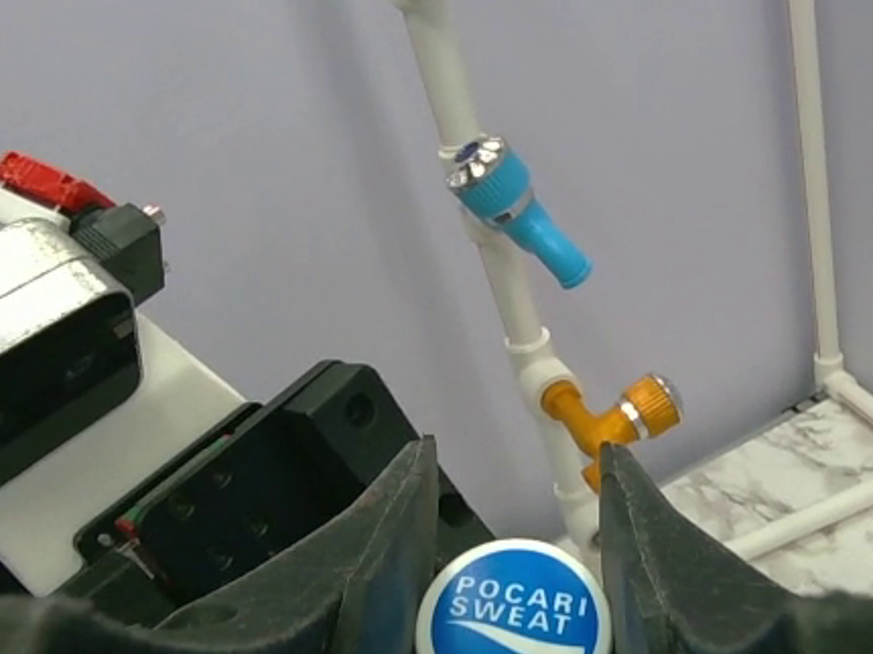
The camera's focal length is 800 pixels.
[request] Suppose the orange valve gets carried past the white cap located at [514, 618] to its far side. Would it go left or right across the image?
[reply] Left
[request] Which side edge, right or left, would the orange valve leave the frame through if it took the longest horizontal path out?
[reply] Left
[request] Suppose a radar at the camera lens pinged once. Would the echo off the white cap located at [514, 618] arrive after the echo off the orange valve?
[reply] No
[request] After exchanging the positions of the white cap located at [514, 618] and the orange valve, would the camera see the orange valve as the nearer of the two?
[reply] Yes
